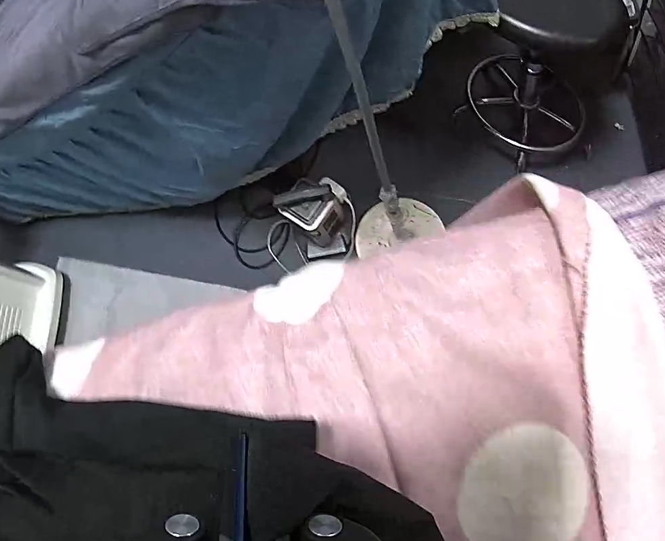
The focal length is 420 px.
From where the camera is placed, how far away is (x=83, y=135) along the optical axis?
60.7 centimetres

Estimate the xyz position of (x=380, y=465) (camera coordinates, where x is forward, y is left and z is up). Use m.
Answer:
(0.180, -0.025, -0.089)

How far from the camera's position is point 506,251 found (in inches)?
8.16

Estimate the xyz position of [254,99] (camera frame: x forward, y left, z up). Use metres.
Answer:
(0.528, 0.094, 0.234)

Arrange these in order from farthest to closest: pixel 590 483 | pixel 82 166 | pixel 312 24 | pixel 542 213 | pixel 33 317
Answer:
pixel 33 317, pixel 82 166, pixel 312 24, pixel 542 213, pixel 590 483

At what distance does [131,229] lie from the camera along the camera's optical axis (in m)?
1.047

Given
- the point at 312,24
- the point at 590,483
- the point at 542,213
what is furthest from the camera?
the point at 312,24

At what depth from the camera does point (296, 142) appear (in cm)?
66.9

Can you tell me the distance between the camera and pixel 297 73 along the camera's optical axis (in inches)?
19.03

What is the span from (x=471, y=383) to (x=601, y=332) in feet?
0.237

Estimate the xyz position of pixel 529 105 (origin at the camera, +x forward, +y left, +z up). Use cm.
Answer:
(81.3, -45.1, 37.5)

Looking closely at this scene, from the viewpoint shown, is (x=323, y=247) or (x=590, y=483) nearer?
(x=590, y=483)

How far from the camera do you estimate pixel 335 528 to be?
7.6 centimetres

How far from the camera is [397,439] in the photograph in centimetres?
18.3

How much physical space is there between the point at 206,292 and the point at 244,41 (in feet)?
2.091

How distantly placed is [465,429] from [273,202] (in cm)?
79.3

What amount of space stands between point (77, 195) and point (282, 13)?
0.829 meters

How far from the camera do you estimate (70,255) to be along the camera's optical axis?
1090mm

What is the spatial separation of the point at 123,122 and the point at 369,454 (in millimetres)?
597

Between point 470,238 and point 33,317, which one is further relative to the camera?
point 33,317

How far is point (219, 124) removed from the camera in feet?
1.901

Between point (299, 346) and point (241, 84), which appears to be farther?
point (241, 84)

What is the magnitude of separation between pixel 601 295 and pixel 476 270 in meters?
0.069
